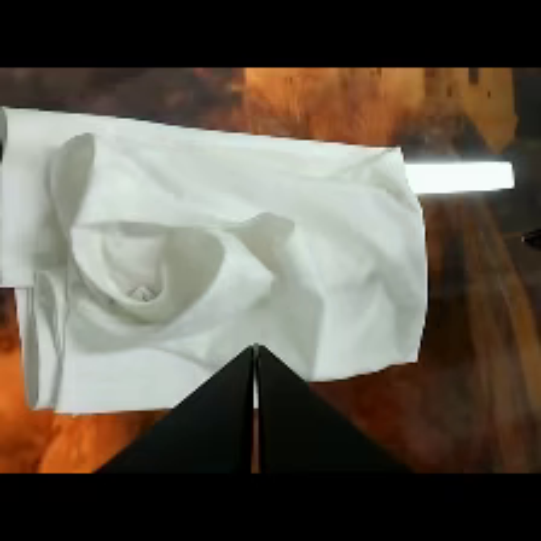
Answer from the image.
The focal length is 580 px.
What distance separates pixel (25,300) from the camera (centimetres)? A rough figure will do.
36 cm

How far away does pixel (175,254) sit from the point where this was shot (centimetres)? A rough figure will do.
36 cm

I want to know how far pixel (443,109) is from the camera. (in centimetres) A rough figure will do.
56 cm

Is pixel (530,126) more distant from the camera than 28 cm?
Yes

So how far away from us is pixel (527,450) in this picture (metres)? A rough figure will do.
0.65 m

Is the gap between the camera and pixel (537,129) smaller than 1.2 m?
Yes

